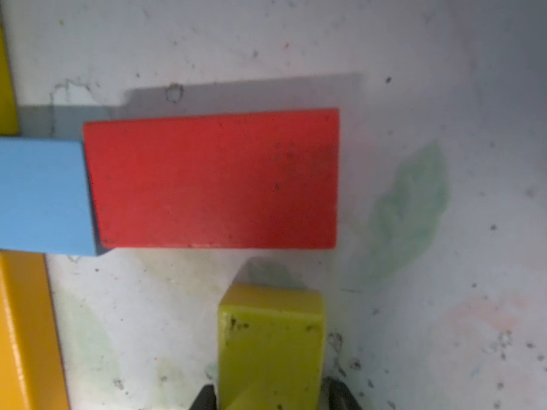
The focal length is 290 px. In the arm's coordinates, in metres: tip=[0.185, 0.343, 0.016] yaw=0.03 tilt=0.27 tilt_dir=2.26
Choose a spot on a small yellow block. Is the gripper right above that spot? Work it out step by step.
Small yellow block: at (272, 364)
Where the gripper would land: (265, 393)
Error right in the image ≈ 0.005 m
Error up in the image ≈ 0.020 m
Image right, in the arm's axes = (cos(yaw), sin(yaw)) = (cos(0.03), sin(0.03)) = (1.000, 0.030)
Image up, in the arm's axes = (-sin(yaw), cos(yaw)) = (-0.030, 1.000)
Move = error right × image right + error up × image up = 0.005 × (1.000, 0.030) + 0.020 × (-0.030, 1.000) = (0.004, 0.020) m
Target = tip + move = (0.185, 0.343) + (0.004, 0.020) = (0.189, 0.363) m
Distance to move = √(0.004² + 0.020²) = 0.02040 m
Lined up (within 0.02 m)? 0.02040 ≥ 0.02, so no
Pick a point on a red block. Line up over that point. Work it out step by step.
Red block: at (213, 178)
Where the gripper would land: (265, 393)
Error right in the image ≈ -0.010 m
Error up in the image ≈ 0.065 m
Image right, in the arm's axes = (cos(yaw), sin(yaw)) = (cos(0.03), sin(0.03)) = (1.000, 0.030)
Image up, in the arm's axes = (-sin(yaw), cos(yaw)) = (-0.030, 1.000)
Move = error right × image right + error up × image up = -0.010 × (1.000, 0.030) + 0.065 × (-0.030, 1.000) = (-0.012, 0.065) m
Target = tip + move = (0.185, 0.343) + (-0.012, 0.065) = (0.173, 0.408) m
Distance to move = √((-0.012)² + 0.065²) = 0.066 m
Lined up to begin with (within 0.02 m)? 0.066 ≥ 0.02, so no
